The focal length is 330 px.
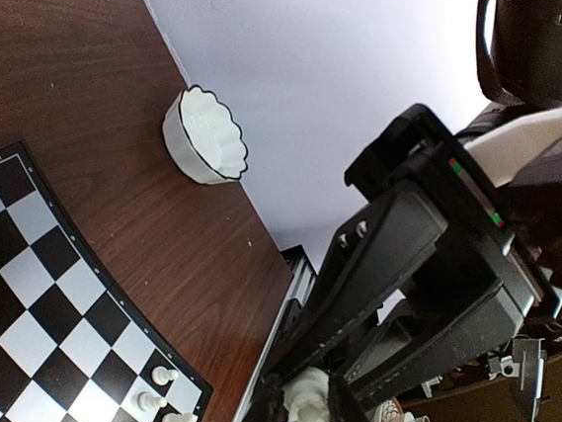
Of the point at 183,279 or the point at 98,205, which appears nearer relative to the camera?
the point at 98,205

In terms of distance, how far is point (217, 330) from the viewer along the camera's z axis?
1.153 ft

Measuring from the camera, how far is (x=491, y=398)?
209.3 cm

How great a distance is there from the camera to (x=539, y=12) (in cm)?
8.5

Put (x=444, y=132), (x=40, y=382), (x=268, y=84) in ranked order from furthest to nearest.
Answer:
(x=268, y=84) > (x=40, y=382) > (x=444, y=132)

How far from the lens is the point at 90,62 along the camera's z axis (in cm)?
31.3

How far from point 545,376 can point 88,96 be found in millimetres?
3211

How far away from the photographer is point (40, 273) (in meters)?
0.189

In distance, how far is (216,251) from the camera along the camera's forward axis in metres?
0.410

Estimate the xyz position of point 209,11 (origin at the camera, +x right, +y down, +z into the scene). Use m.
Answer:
(-0.125, -0.336, 0.487)

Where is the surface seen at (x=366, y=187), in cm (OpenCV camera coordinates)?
(3.6, -1.0, 13.5)

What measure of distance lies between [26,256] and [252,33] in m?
0.458

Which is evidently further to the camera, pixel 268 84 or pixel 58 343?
pixel 268 84

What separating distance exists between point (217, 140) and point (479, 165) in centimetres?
41.5

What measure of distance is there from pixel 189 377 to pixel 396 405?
625mm

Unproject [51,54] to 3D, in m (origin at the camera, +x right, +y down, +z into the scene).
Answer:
(-0.239, -0.160, 0.263)

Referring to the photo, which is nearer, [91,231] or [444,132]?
[444,132]

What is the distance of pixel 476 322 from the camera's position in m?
0.091

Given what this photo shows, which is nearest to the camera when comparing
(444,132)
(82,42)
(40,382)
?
(444,132)

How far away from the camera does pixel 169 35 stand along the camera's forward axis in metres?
0.514

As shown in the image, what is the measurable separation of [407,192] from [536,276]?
0.063 m

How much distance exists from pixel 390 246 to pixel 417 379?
46 mm

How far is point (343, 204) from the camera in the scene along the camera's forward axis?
0.569 m
